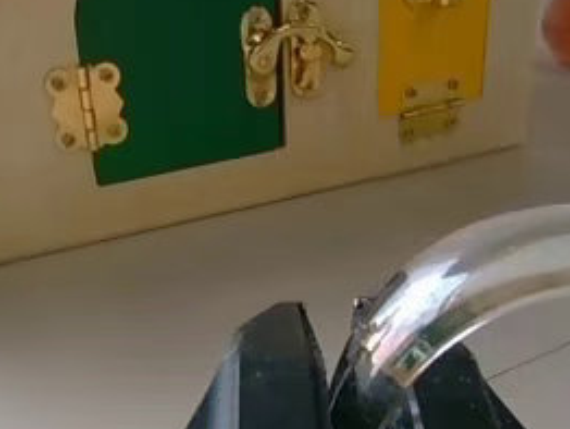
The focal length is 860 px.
Where along the depth axis is the spot at (466,142), counting from the camera in cm? Number only. 34.7
Which has the larger distance to the camera, the spot at (425,86) or the spot at (205,3)? spot at (425,86)
I need to know: is the spot at (420,364) over 3cm from the camera? (Y/N) Y.
Estimate the distance between the camera and the spot at (144,207). I need it in cm. Number only. 29.3
The spot at (305,75) or the spot at (466,414): which one is farther away from the camera? spot at (305,75)
Estimate the real-world distance between the spot at (205,3) and the spot at (144,207). I need it in cm. Number only. 7.1
